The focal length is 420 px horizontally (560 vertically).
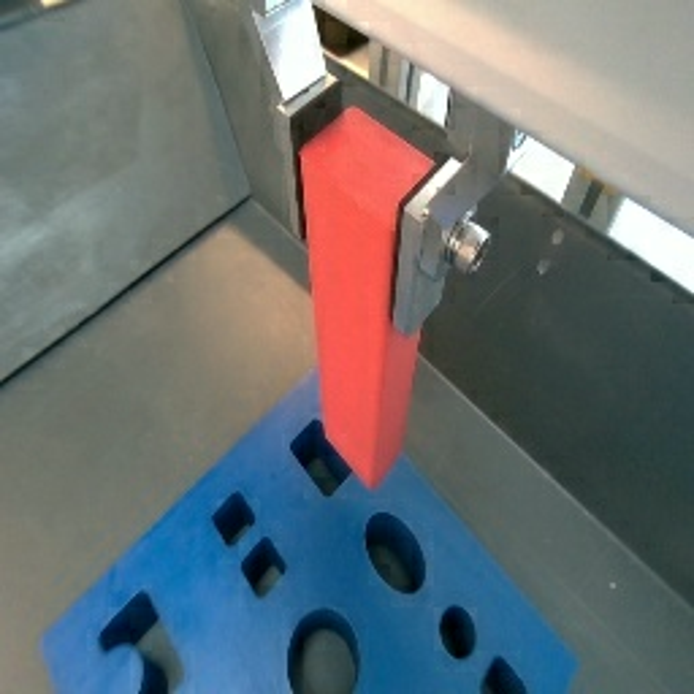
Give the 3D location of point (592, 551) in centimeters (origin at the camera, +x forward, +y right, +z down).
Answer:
(33.0, 19.9, 12.1)

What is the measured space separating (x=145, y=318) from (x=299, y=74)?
35.4 centimetres

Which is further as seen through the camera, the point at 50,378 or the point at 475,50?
the point at 50,378

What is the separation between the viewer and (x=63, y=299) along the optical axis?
40.8cm

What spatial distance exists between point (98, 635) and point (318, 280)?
0.220 m

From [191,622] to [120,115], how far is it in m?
0.387

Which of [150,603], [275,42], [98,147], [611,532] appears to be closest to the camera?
[275,42]

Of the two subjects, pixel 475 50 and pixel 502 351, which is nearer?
pixel 475 50

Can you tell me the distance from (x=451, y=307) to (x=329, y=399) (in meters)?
0.209

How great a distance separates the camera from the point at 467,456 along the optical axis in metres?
0.365

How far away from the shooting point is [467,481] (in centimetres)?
35.4

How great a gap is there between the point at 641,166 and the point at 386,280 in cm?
7.0

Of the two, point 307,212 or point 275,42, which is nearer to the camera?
point 275,42

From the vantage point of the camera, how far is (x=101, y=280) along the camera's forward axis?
426mm

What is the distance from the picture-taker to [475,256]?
0.106 m

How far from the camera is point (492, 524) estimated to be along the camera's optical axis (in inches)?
13.28

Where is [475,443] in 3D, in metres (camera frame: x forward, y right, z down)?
(0.371, 0.120, 0.064)

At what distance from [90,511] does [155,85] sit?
1.108 feet

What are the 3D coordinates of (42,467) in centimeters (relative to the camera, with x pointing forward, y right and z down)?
(34.7, -24.6, 7.5)

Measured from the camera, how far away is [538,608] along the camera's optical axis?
1.015 feet

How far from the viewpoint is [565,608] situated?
31.0 cm

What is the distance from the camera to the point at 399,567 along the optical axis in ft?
1.035

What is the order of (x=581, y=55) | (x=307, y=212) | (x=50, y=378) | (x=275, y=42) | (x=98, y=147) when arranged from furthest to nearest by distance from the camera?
1. (x=98, y=147)
2. (x=50, y=378)
3. (x=307, y=212)
4. (x=275, y=42)
5. (x=581, y=55)
